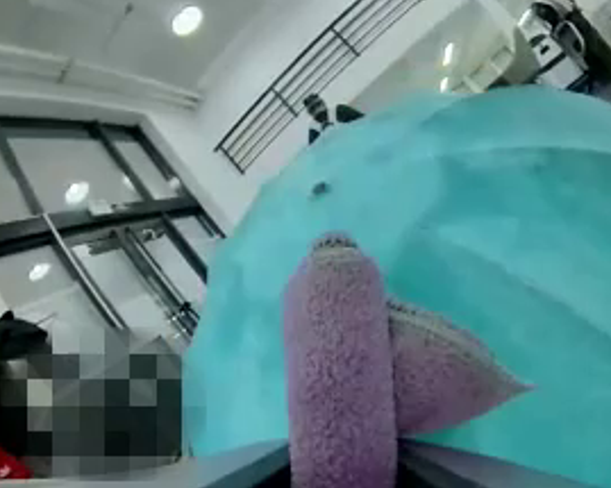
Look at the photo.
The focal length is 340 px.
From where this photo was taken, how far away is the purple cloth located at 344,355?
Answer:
roughly 83 millimeters
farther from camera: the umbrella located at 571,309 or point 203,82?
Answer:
point 203,82
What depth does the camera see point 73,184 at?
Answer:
roughly 3865 millimeters
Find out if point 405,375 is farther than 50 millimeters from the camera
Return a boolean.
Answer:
true
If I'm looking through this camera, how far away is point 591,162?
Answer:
roughly 255 millimeters
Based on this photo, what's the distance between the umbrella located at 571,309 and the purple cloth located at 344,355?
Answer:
roughly 211 millimeters
